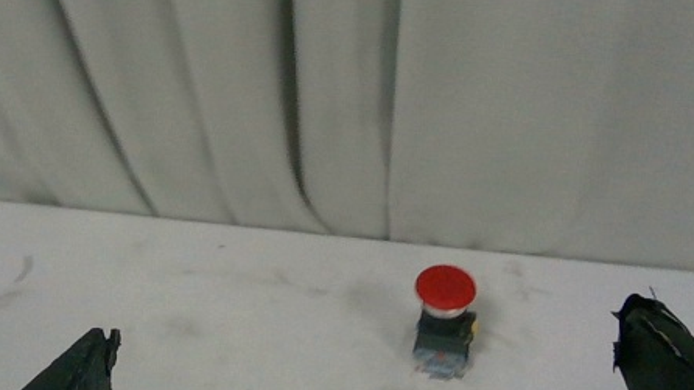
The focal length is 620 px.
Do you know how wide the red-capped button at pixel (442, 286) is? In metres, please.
0.037
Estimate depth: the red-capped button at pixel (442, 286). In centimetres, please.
39.3
